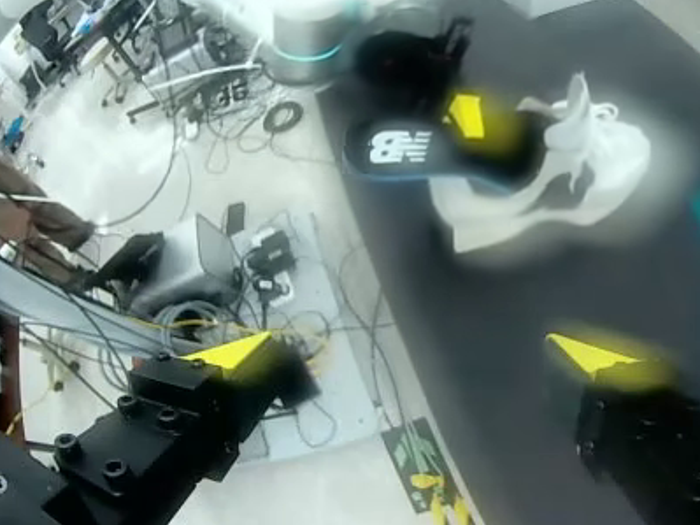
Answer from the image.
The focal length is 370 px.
Input: Check whether the distance from the camera to the point at <423, 411> exceeds 200 centimeters. (Y/N)
Output: N
Input: I need to know which is nearer the camera, the point at <425, 269> or the point at <167, 62>. Answer in a sentence.
Output: Between the point at <167, 62> and the point at <425, 269>, the nearer to the camera turns out to be the point at <425, 269>.
Input: How far is the point at <423, 411> to the point at <571, 287>? Give it in cm. Answer in a sentence.
Output: From the point at <423, 411> to the point at <571, 287> it is 80.6 centimeters.
Input: The point at <386, 35> nearer to the lens than the point at <350, 215>? (Y/N)
Output: Y
